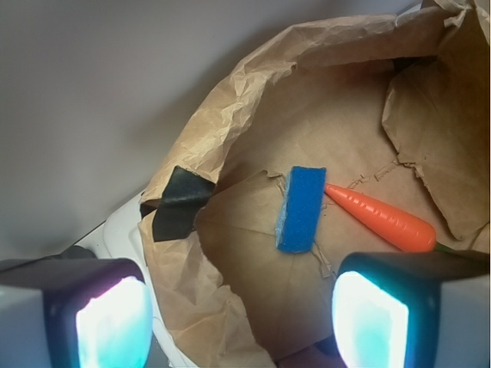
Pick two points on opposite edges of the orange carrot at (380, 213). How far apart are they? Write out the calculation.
Physical size: about 2.5 cm
Edges: (372, 231), (386, 203)
Size in the image = sqrt((386 - 372)^2 + (231 - 203)^2) = 31 px
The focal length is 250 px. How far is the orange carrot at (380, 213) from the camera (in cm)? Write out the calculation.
Depth = focal length * physical size / size in the image = 250 * 2.5 / 31 = 20.2 cm
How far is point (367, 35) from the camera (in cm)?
15.0
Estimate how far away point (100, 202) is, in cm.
23.0
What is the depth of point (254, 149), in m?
0.227
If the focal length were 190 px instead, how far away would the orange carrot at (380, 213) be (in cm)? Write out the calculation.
Depth = focal length * physical size / size in the image = 190 * 2.5 / 31 = 15.3 cm
